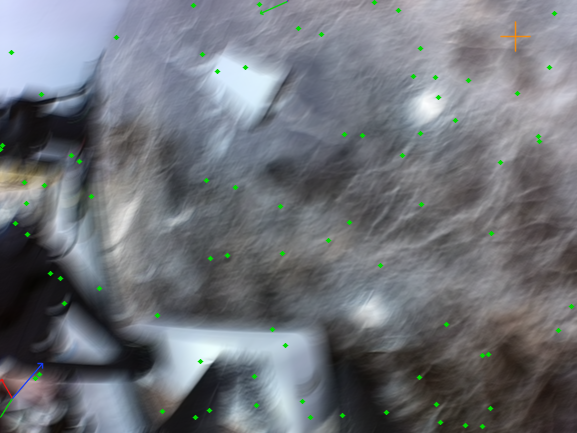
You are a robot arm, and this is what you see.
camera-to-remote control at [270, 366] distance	3.3 in
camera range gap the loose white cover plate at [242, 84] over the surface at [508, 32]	3.1 in
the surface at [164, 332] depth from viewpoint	5.4 in
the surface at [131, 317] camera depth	8.9 in
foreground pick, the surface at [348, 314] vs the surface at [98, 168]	The surface at [348, 314]
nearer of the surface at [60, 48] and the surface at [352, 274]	The surface at [352, 274]
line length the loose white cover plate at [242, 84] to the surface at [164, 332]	5.0 in
